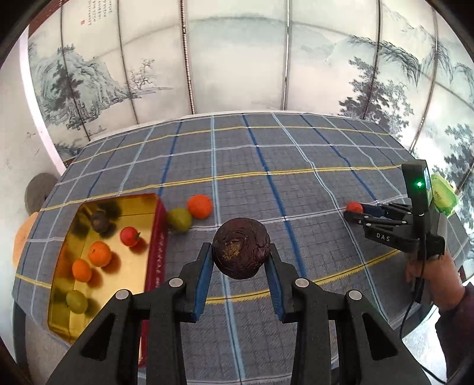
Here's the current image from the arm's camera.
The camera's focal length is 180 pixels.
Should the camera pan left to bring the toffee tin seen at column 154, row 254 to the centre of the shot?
yes

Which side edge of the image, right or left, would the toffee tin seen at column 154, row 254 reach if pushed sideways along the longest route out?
right

